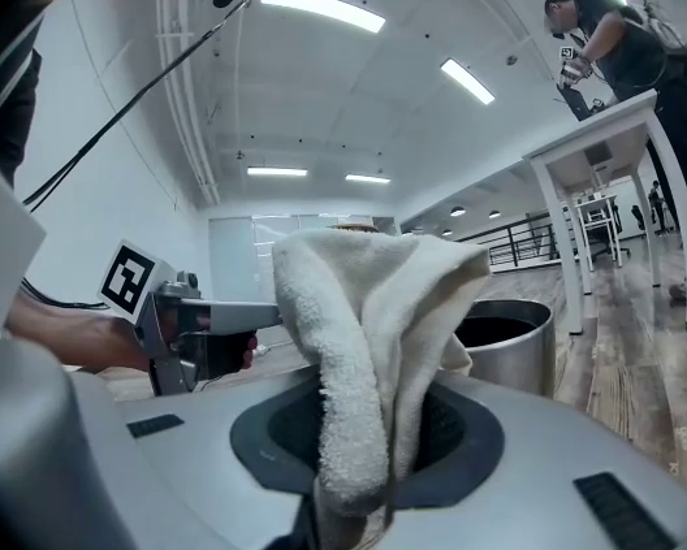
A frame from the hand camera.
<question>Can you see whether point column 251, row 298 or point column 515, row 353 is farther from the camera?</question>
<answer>Point column 251, row 298</answer>
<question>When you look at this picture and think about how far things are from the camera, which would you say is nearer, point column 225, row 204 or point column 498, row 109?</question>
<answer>Point column 498, row 109</answer>
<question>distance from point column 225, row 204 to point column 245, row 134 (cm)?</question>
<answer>169 cm</answer>
